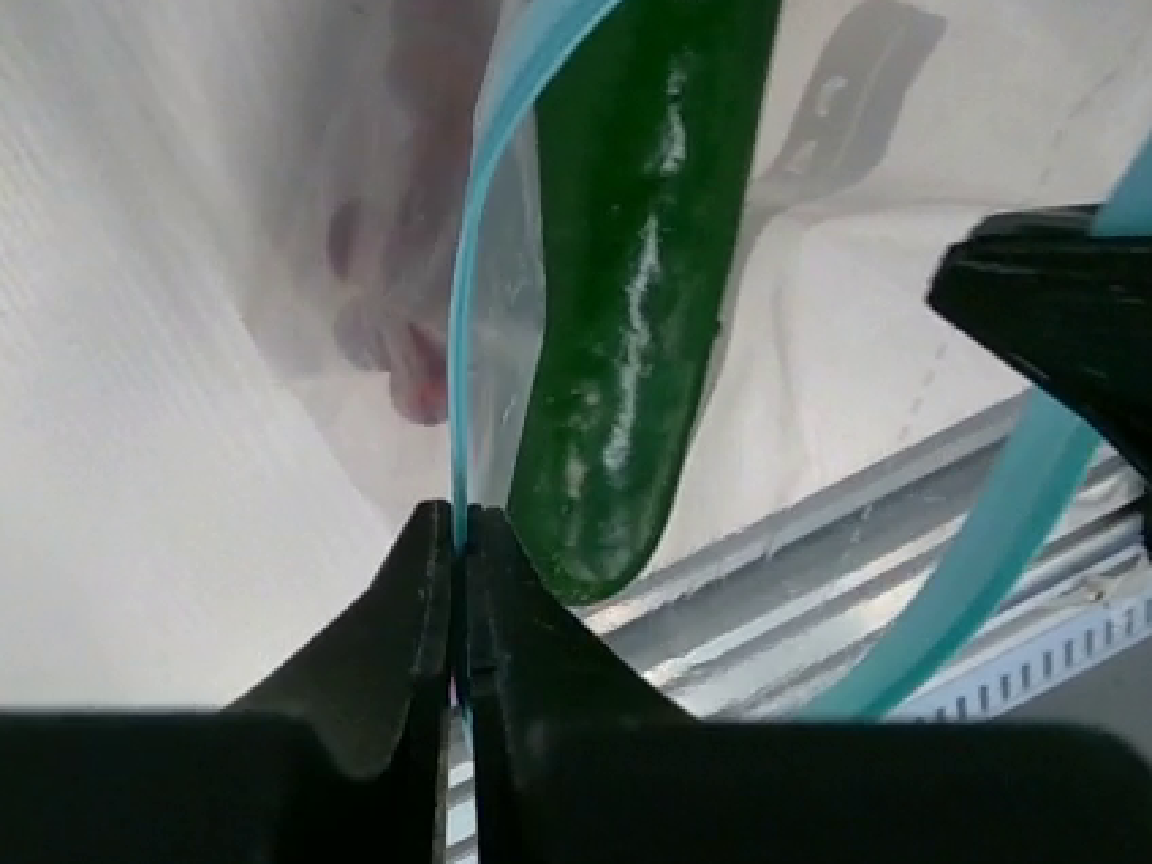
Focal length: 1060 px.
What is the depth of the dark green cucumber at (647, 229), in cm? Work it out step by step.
True size ≈ 3.6 cm
Edge pixels: (541, 208), (736, 247)
Apparent size = √((736 - 541)² + (247 - 208)²) = 199 px
Distance = focal length · true size / apparent size = 1060 · 3.6 / 199 = 19.2 cm
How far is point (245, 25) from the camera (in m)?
0.253
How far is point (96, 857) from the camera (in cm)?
3.1
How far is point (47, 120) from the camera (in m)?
0.249
